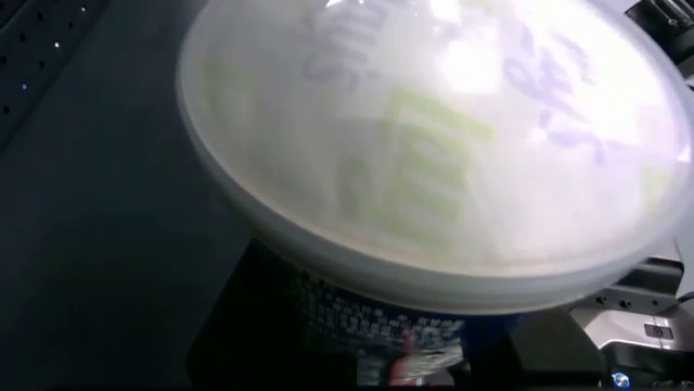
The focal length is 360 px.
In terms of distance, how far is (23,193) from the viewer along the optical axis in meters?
0.246

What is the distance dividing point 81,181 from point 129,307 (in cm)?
10.4

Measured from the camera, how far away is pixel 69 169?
0.851ft

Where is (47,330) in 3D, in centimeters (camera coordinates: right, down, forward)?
(-17.7, 7.7, 20.9)

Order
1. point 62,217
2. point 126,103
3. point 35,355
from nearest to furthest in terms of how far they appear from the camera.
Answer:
point 35,355 → point 62,217 → point 126,103

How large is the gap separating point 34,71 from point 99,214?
14.5 cm

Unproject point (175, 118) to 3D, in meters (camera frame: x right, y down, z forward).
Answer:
(-0.141, -0.068, 0.291)

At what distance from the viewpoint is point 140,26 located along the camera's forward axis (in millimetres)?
340

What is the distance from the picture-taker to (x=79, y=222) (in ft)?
0.792

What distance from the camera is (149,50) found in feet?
1.067

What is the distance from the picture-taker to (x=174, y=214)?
25.2 cm

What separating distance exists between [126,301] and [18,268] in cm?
7.1

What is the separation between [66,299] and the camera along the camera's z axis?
0.218m

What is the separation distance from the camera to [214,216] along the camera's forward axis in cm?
25.4

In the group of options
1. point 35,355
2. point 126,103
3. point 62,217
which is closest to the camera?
point 35,355

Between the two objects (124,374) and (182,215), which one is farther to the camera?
(182,215)

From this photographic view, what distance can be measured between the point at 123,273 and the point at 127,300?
1.9cm

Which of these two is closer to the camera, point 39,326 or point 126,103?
point 39,326

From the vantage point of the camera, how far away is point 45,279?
222 millimetres

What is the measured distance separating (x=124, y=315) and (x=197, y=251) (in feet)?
0.184

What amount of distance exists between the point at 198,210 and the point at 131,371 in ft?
0.350

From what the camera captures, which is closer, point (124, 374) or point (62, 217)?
point (124, 374)

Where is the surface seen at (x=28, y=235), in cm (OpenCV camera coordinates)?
(-21.0, 2.2, 23.3)
